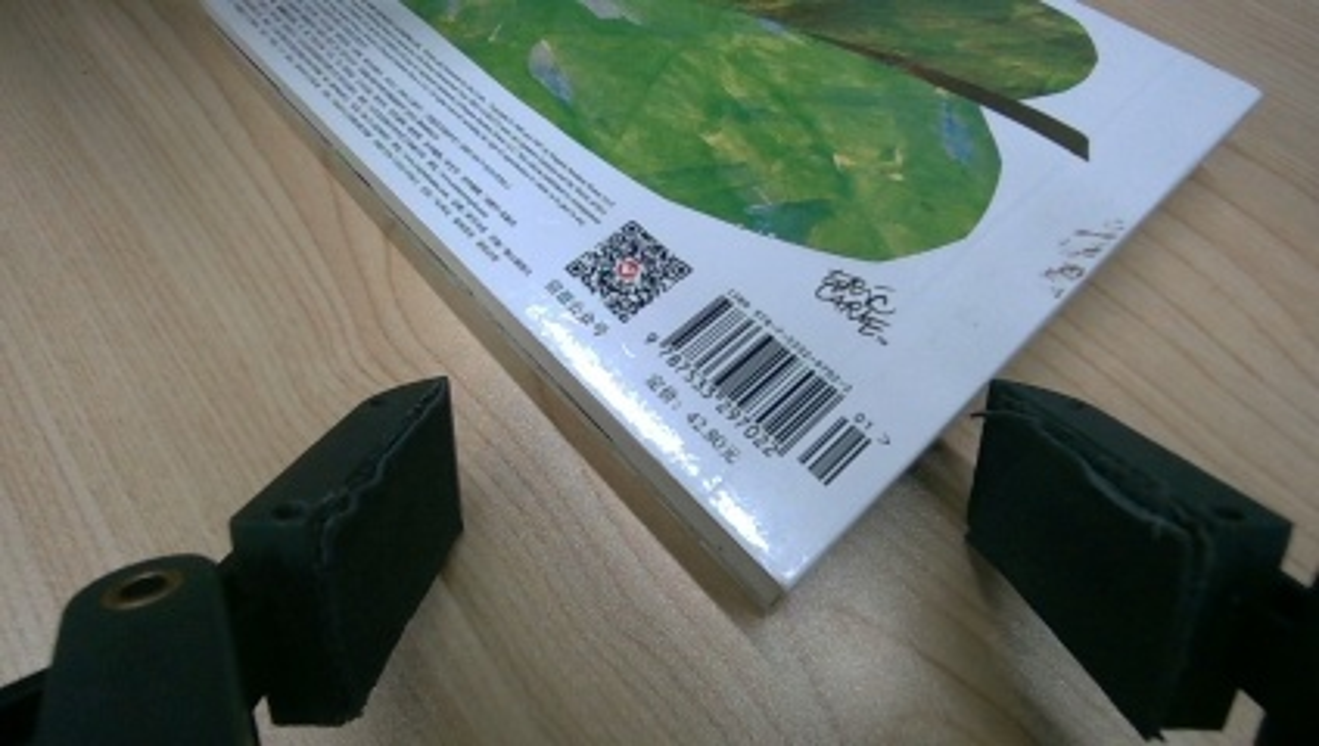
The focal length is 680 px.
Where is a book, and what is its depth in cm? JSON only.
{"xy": [766, 203], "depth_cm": 11.1}
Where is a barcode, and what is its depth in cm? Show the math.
Location: (754, 371)
Endpoints: (691, 322), (812, 424)
Span in the image = √((812 - 691)² + (424 - 322)²) = 158 px
Physical span ≈ 2.3 cm
Distance from the camera = focal length × physical span / span in the image = 680 × 2.3 / 158 = 9.9 cm
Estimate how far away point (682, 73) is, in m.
0.126
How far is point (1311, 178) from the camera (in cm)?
13.2
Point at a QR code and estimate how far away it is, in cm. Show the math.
Location: (629, 271)
Endpoints: (595, 294), (660, 246)
Span in the image = √((660 - 595)² + (294 - 246)²) = 81 px
Physical span ≈ 1.3 cm
Distance from the camera = focal length × physical span / span in the image = 680 × 1.3 / 81 = 10.9 cm
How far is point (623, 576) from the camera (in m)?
0.098
